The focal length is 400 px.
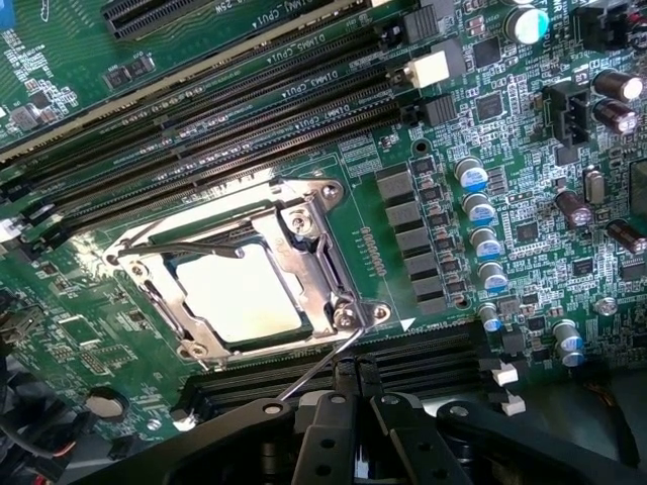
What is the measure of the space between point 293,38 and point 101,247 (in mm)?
111

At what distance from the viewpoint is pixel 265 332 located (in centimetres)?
16.5

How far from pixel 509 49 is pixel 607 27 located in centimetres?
2.2

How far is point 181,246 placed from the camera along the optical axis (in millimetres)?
148

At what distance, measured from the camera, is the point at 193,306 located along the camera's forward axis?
0.163 m

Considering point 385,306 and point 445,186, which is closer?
point 445,186

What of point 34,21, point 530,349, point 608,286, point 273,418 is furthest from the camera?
point 530,349

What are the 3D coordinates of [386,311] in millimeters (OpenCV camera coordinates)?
(26, 26, 160)

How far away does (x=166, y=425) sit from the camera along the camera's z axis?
22.7cm

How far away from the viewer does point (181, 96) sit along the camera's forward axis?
12.2 cm

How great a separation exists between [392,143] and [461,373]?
0.346 feet

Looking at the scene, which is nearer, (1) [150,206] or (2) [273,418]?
(2) [273,418]

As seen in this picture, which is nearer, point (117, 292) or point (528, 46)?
point (528, 46)

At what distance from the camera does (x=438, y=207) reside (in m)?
0.134

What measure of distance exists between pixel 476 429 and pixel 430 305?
0.230 ft

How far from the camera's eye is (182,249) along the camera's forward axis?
148 mm

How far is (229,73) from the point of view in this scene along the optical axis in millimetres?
117

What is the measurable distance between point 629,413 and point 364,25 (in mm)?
174

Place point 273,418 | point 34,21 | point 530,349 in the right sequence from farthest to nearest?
1. point 530,349
2. point 34,21
3. point 273,418

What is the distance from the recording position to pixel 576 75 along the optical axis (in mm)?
109

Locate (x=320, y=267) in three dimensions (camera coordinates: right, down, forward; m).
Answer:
(-0.001, 0.007, 0.146)

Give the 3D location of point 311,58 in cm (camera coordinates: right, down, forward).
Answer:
(-0.3, -5.3, 11.2)

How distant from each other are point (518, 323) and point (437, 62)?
0.112 m
